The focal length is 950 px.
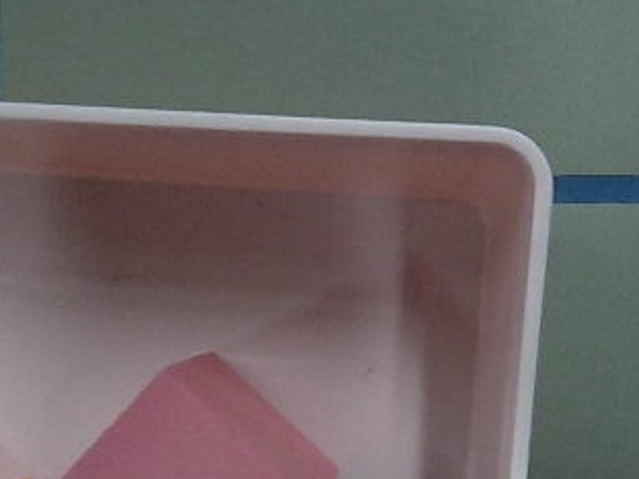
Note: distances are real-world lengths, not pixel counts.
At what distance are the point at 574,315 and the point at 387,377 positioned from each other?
0.227 ft

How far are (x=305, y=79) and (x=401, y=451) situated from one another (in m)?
0.137

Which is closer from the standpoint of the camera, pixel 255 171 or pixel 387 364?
pixel 255 171

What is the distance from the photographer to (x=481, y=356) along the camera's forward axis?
321mm

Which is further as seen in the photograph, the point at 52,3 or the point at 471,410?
the point at 52,3

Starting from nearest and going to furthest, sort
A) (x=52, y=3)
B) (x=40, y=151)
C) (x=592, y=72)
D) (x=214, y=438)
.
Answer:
(x=214, y=438)
(x=40, y=151)
(x=592, y=72)
(x=52, y=3)

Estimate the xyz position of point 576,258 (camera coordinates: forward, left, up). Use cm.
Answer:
(32.8, -9.0, -0.6)

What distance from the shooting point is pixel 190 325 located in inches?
13.53

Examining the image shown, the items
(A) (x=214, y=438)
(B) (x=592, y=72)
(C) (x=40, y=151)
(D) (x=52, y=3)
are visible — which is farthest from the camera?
(D) (x=52, y=3)

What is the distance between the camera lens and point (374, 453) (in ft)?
1.095

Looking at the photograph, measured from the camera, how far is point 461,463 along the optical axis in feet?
1.082

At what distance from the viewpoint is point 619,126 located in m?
0.327

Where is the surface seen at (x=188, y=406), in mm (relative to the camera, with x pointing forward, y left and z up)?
(282, 39, -49)

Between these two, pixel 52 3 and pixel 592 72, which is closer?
pixel 592 72

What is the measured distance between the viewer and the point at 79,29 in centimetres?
35.4

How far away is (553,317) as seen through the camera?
328 millimetres

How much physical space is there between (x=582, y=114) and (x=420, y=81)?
0.058 m

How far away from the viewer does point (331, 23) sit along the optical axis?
13.47 inches

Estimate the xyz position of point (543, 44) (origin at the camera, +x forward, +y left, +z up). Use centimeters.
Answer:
(33.2, -7.9, 6.8)

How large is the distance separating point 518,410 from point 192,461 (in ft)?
0.339

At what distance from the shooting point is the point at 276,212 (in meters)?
0.340

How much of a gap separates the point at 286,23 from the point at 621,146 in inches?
4.97

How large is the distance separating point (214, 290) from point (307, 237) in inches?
1.52
